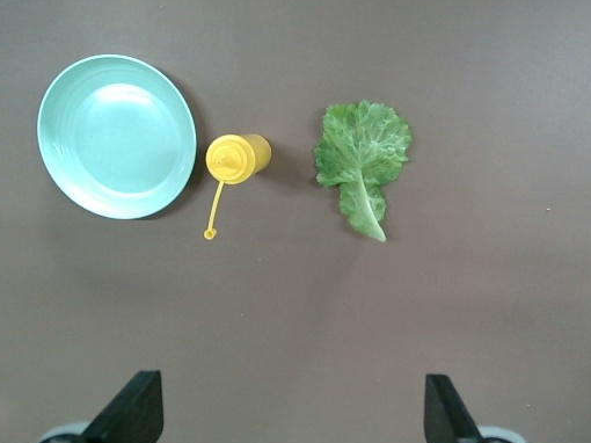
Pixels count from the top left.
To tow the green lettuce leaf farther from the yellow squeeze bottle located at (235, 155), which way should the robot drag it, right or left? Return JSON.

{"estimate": "right"}

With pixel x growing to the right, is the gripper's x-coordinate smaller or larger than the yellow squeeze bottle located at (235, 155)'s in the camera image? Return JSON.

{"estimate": "larger"}

